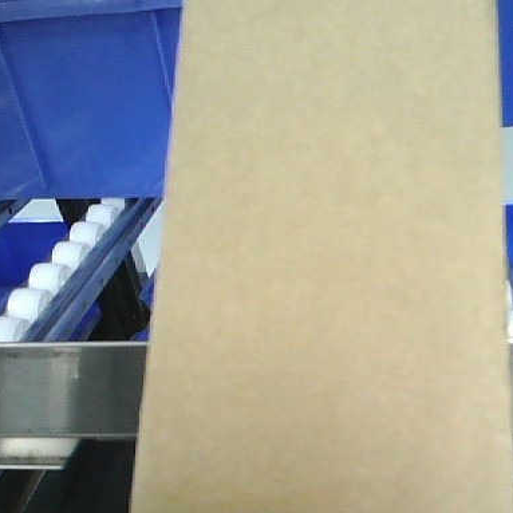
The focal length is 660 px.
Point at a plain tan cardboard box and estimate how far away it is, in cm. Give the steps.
Pixel: (328, 335)
Edge pixels: (153, 321), (505, 321)
Apparent size = 505 − 153 = 352 px
True size ≈ 4.6 cm
Depth = focal length × true size / apparent size = 660 × 4.6 / 352 = 8.6 cm
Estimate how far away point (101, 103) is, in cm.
57.1
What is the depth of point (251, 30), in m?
0.10
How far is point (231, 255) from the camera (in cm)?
9.0
